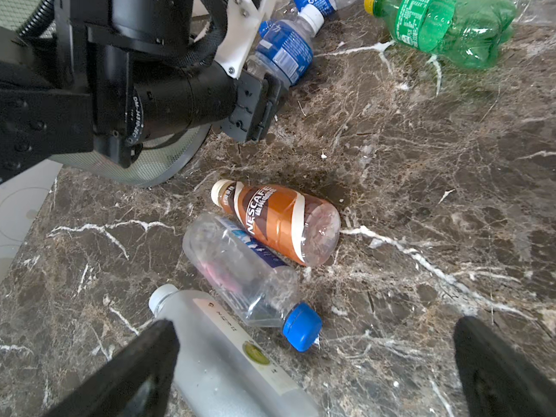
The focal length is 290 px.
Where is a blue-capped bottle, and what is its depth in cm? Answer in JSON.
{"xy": [251, 277], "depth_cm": 25.5}
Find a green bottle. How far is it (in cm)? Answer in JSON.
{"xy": [449, 22], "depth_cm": 27.3}
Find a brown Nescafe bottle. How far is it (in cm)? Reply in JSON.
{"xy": [291, 220], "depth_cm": 24.8}
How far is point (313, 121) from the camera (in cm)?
36.2
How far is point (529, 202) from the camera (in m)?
0.240
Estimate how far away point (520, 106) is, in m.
0.270
